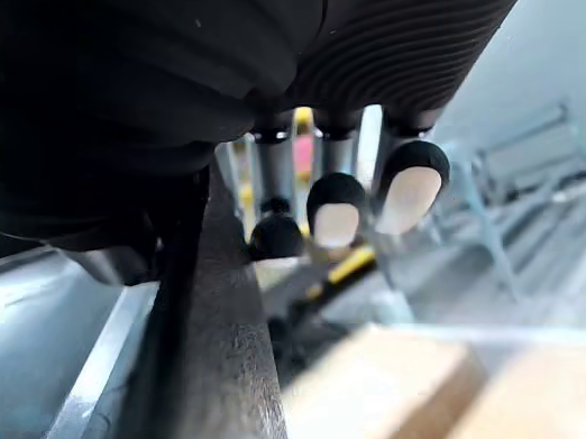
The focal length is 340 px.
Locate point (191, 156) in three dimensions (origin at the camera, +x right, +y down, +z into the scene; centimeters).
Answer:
(-2.1, -1.3, 7.0)

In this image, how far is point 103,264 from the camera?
0.269 ft

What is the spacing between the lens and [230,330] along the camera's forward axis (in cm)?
6.6

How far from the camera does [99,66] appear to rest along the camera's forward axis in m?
0.045

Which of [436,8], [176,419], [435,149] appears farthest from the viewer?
[435,149]

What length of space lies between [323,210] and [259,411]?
0.068 meters

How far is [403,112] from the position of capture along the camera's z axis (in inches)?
3.93

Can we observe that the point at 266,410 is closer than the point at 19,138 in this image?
No

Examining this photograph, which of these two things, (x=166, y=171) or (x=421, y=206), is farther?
(x=421, y=206)

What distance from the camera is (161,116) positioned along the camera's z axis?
0.054 meters

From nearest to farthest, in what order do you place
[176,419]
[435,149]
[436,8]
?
[176,419] < [436,8] < [435,149]

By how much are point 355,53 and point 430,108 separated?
0.033 m

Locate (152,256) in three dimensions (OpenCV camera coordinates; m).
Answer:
(-0.036, 0.010, 0.086)

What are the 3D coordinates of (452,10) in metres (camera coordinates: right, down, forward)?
(0.030, -0.039, 0.068)

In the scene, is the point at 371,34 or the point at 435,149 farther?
the point at 435,149

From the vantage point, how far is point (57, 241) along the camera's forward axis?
0.072 meters

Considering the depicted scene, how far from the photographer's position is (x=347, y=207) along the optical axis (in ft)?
0.376

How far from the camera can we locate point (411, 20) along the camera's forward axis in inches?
2.69

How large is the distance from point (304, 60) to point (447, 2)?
0.094 ft

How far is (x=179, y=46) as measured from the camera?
0.047 meters

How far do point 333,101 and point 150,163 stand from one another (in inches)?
2.13

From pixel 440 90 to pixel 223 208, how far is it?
6.6cm

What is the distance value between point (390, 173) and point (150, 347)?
0.088 m
